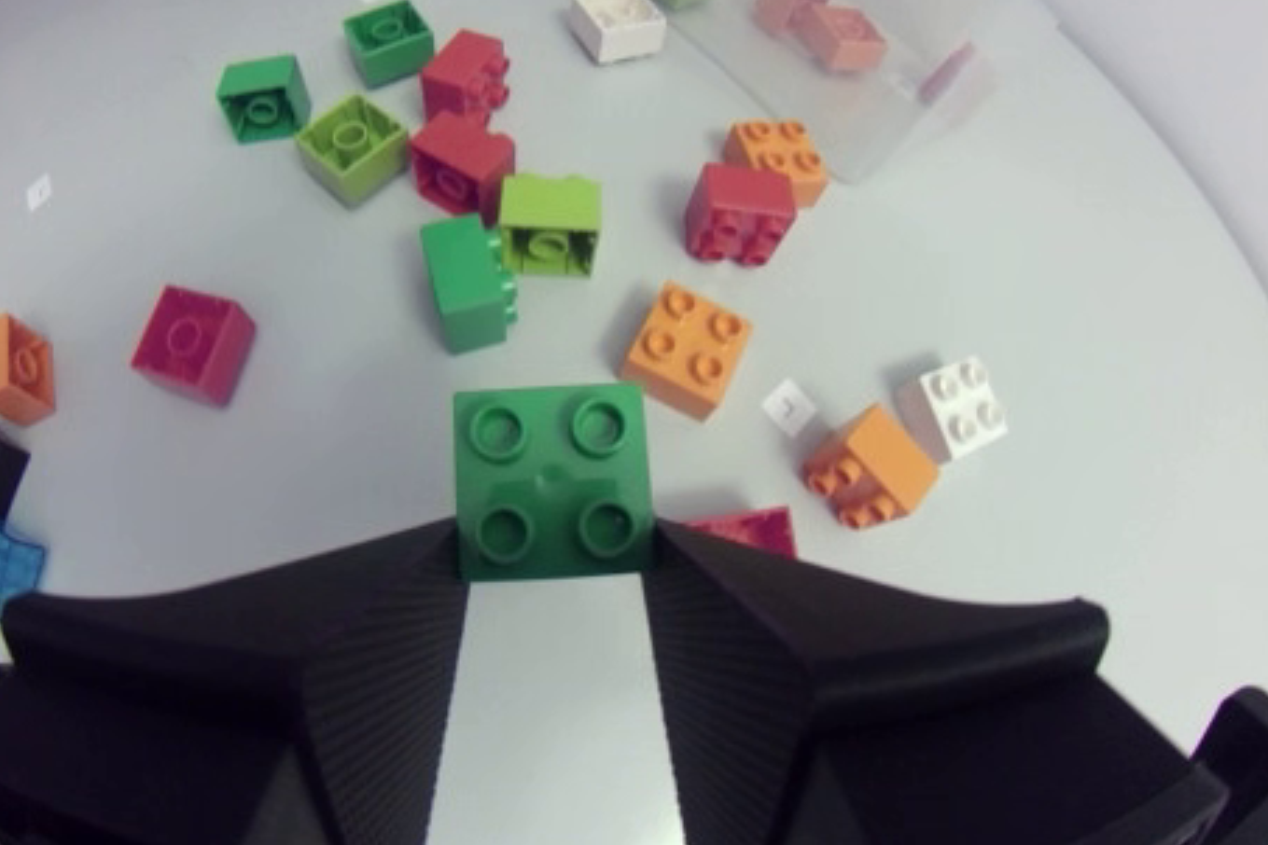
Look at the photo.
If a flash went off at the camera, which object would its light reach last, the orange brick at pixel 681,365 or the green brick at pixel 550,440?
the orange brick
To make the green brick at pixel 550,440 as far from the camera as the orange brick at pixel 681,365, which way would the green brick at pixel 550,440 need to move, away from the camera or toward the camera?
away from the camera
